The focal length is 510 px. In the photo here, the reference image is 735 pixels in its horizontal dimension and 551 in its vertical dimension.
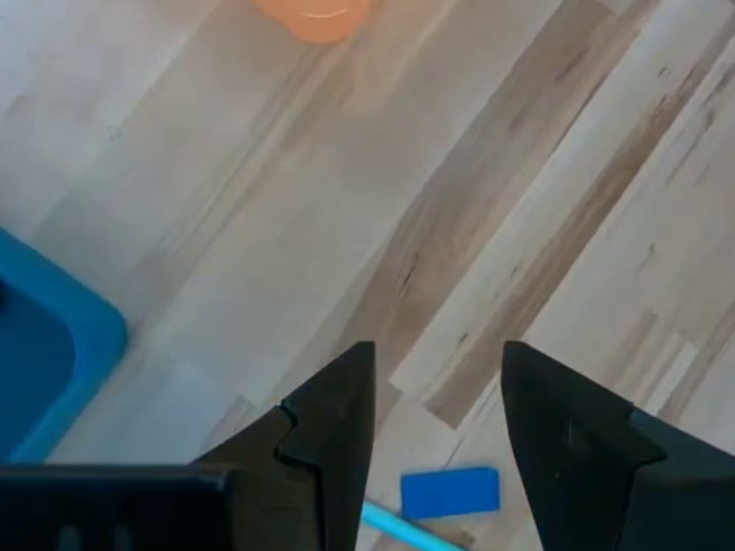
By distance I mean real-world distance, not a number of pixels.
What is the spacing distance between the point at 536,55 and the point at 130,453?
0.291 m

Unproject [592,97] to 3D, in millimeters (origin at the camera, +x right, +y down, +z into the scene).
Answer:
(122, -97, 267)

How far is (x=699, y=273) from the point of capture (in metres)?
0.269

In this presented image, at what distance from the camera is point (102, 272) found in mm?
253

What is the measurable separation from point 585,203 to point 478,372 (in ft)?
0.354

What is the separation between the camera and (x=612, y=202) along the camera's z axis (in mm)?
267

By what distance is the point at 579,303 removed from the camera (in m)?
0.265

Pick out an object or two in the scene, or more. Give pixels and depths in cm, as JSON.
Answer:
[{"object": "blue eraser", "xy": [448, 492], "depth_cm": 25.7}]

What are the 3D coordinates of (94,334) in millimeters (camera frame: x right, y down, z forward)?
(-105, 23, 201)

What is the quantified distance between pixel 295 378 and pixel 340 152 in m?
0.117

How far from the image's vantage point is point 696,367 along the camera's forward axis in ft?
0.879

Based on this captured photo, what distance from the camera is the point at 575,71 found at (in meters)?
0.266

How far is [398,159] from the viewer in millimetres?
261

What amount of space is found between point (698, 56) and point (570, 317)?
16.4cm

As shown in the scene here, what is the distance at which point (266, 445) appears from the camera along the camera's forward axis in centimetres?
6.4
